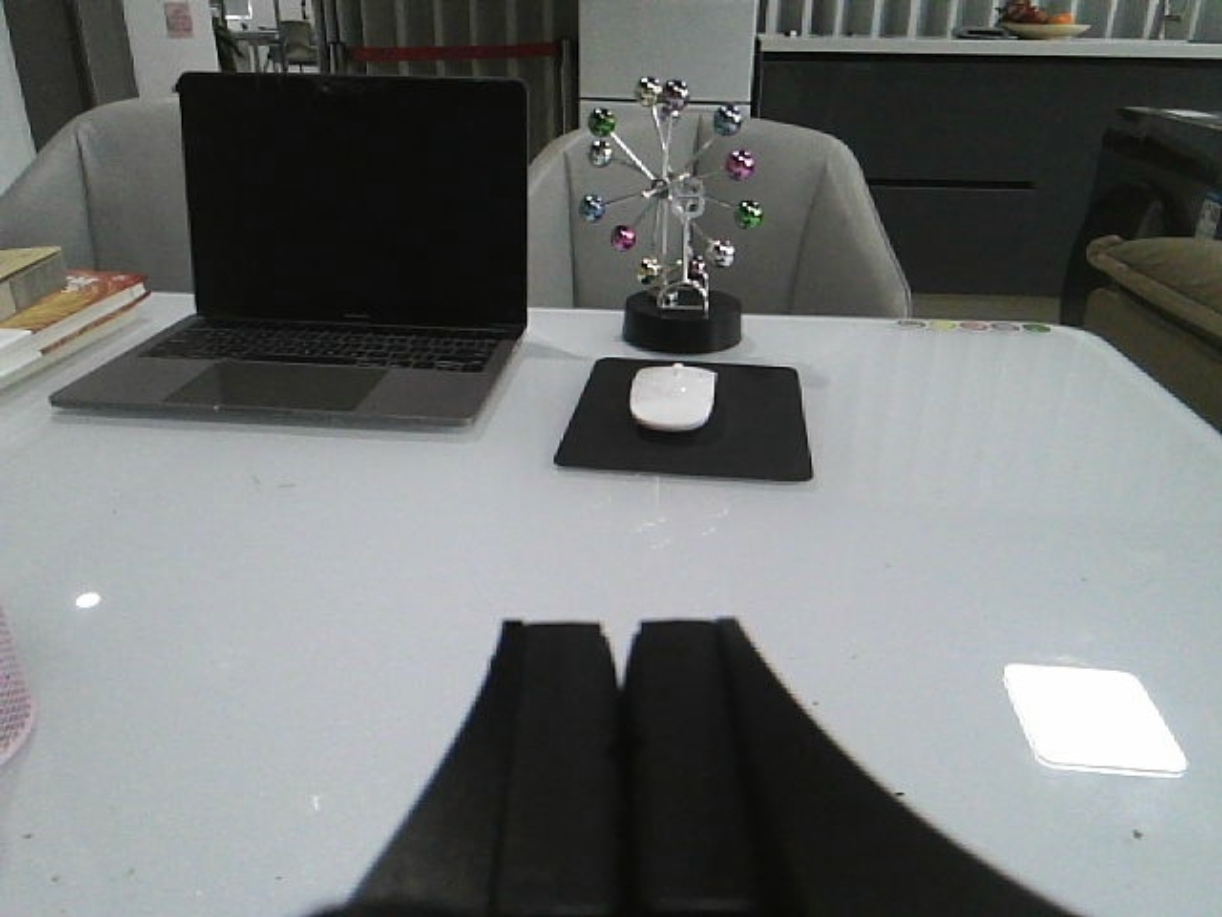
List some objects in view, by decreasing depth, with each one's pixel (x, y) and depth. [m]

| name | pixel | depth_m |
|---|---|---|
| brown cushion | [1180, 277] | 1.349 |
| brown cushion | [1184, 362] | 1.302 |
| gray chair | [107, 190] | 1.172 |
| gray chair | [821, 245] | 0.980 |
| pink round object | [623, 237] | 0.834 |
| gray laptop | [359, 243] | 0.814 |
| colorful ball desk ornament | [676, 310] | 0.800 |
| book | [92, 304] | 0.782 |
| pink round object | [739, 165] | 0.733 |
| black mouse pad | [755, 428] | 0.643 |
| white computer mouse | [680, 396] | 0.641 |
| white square sticky note | [1070, 717] | 0.383 |

